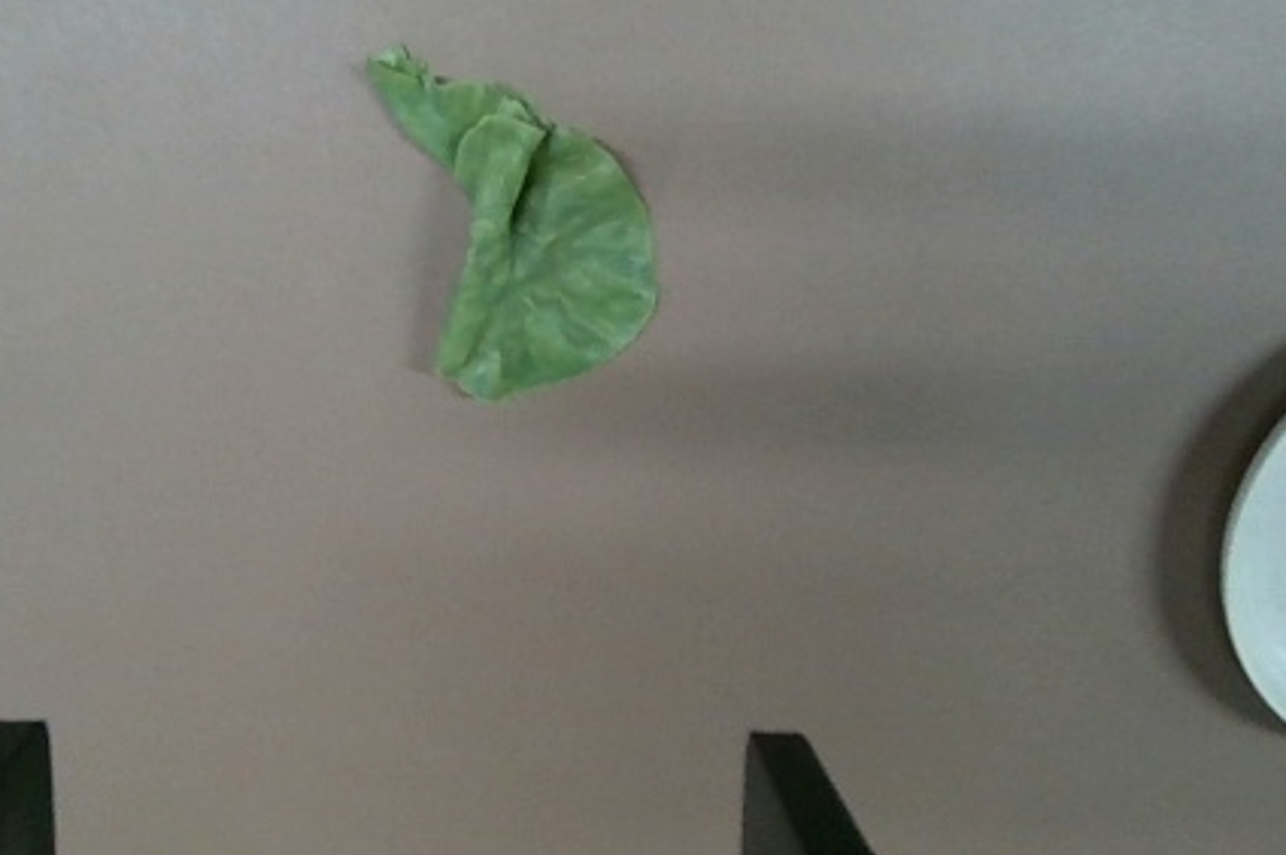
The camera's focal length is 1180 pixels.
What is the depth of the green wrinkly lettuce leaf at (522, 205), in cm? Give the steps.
Physical size ≈ 11.7 cm
Opposite edges: (495, 86), (562, 376)
Size in the image = sqrt((562 - 495)^2 + (376 - 86)^2) = 298 px
Depth = focal length * physical size / size in the image = 1180 * 11.7 / 298 = 46.3 cm
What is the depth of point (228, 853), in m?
0.532
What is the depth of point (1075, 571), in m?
0.490
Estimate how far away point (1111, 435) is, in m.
0.475
